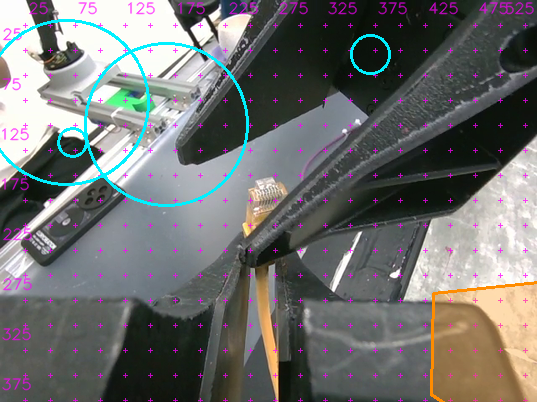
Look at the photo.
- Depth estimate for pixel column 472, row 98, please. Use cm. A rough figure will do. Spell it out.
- seven centimetres
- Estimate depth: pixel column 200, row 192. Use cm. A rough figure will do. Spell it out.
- fifty-four centimetres
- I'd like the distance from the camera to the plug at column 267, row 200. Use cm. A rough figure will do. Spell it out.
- eleven centimetres
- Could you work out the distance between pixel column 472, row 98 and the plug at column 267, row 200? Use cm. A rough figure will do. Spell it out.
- six centimetres
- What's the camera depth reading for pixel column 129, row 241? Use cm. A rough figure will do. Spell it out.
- fifty centimetres
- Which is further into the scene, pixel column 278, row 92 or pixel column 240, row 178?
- pixel column 240, row 178
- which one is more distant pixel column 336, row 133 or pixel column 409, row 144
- pixel column 336, row 133
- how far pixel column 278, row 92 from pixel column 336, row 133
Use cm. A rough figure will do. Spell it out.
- forty-seven centimetres
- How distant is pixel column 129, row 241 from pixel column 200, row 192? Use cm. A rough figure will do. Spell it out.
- thirteen centimetres
